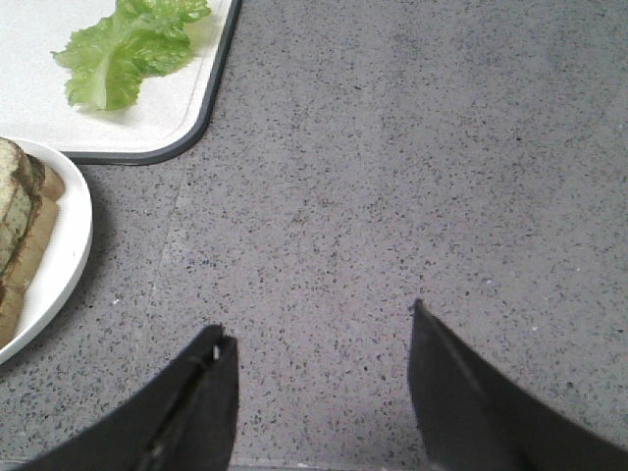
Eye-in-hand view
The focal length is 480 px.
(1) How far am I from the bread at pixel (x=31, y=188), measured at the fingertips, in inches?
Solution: I estimate 10.7 inches.
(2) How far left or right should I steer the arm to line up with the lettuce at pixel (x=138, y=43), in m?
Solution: 0.146 metres left, more or less.
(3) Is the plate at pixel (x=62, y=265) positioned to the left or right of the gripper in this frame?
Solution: Left, that's it.
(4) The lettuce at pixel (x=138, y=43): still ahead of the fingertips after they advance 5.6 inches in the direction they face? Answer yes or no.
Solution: Yes.
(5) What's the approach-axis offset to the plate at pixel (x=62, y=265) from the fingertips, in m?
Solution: About 0.174 metres along the axis.
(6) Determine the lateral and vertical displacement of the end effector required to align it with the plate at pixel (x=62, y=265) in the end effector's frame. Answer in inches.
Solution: Go 6.2 inches left and 2.3 inches down.
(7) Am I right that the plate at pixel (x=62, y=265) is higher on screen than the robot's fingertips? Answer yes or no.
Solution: Yes.
